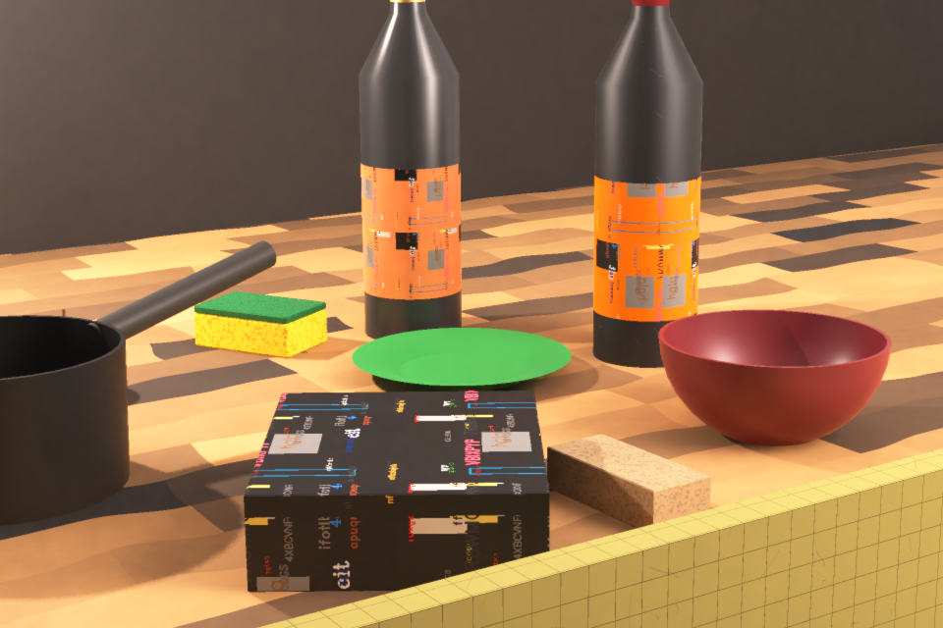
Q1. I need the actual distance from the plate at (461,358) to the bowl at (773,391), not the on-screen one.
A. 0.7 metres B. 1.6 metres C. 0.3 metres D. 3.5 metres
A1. C. 0.3 metres

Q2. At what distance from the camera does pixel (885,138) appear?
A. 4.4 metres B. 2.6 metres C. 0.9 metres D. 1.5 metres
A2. B. 2.6 metres

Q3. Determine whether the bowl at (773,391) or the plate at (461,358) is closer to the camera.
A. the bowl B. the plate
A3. A. the bowl

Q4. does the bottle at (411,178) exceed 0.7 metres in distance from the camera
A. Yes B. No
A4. A. Yes

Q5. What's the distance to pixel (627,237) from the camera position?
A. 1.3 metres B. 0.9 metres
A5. A. 1.3 metres

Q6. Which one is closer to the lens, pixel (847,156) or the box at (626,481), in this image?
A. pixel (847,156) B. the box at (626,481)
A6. B. the box at (626,481)

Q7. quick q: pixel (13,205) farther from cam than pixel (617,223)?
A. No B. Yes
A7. B. Yes

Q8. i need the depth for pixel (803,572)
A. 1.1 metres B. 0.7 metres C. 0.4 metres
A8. B. 0.7 metres

